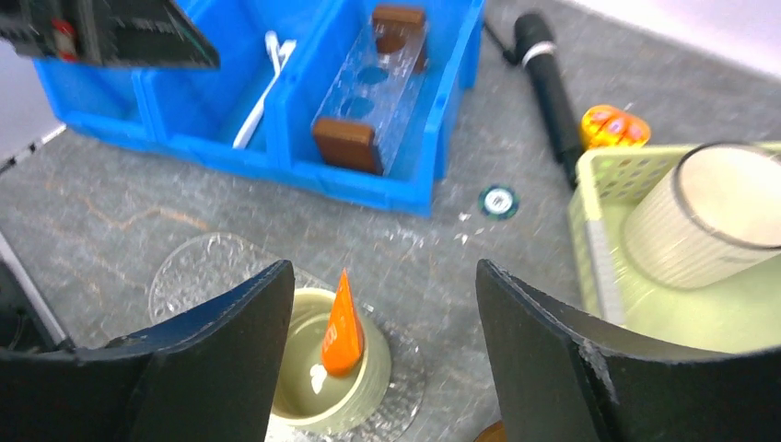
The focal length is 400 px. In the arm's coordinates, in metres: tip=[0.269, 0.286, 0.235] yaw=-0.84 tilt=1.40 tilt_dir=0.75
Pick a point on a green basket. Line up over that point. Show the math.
Green basket: pixel (719, 318)
Going straight down, the gripper lands at: (414, 366)
Gap right in the image ~ 0.257 m
Gap up in the image ~ 0.032 m
Image right, in the arm's axes = (cos(yaw), sin(yaw)) = (cos(-0.84), sin(-0.84)) = (0.667, -0.745)
Image up, in the arm's axes = (-sin(yaw), cos(yaw)) = (0.745, 0.667)
Move = gap right * image right + gap up * image up = 0.257 * (0.667, -0.745) + 0.032 * (0.745, 0.667) = (0.195, -0.170) m
Target = tip + move = (0.269, 0.286) + (0.195, -0.170) = (0.464, 0.116) m
Length of the move = sqrt(0.195**2 + (-0.170)**2) = 0.259 m
Already lined up (within 0.02 m)? 0.259 >= 0.02, so no
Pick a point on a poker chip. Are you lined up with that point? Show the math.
Poker chip: pixel (497, 202)
Going straight down, the gripper lands at: (414, 366)
Gap right in the image ~ 0.091 m
Gap up in the image ~ 0.156 m
Image right, in the arm's axes = (cos(yaw), sin(yaw)) = (cos(-0.84), sin(-0.84)) = (0.667, -0.745)
Image up, in the arm's axes = (-sin(yaw), cos(yaw)) = (0.745, 0.667)
Move = gap right * image right + gap up * image up = 0.091 * (0.667, -0.745) + 0.156 * (0.745, 0.667) = (0.177, 0.036) m
Target = tip + move = (0.269, 0.286) + (0.177, 0.036) = (0.446, 0.322) m
Length of the move = sqrt(0.177**2 + 0.036**2) = 0.181 m
Lined up (within 0.02 m)? 0.181 >= 0.02, so no
